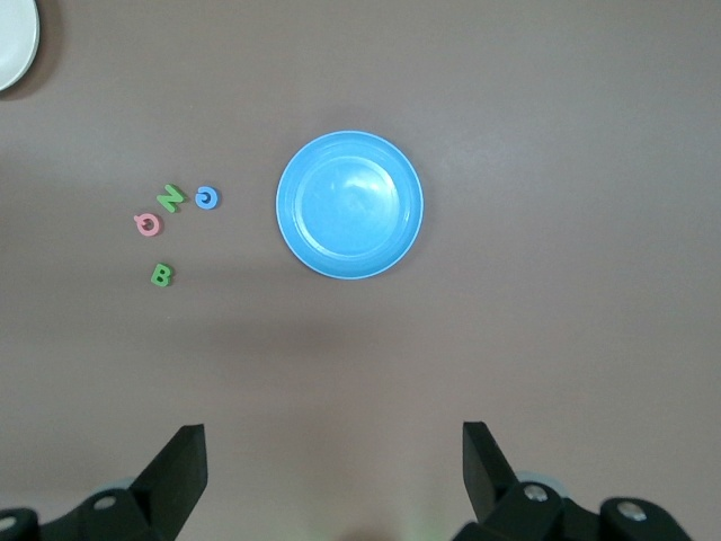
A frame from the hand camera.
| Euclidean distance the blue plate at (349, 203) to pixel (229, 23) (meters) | 0.290 |
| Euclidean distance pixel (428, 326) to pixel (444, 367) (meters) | 0.067 |
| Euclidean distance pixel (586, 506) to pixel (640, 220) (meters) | 0.434 |
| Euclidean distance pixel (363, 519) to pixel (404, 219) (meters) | 0.469 |
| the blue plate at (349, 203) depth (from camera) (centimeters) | 60.5 |
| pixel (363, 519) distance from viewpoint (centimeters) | 67.8 |
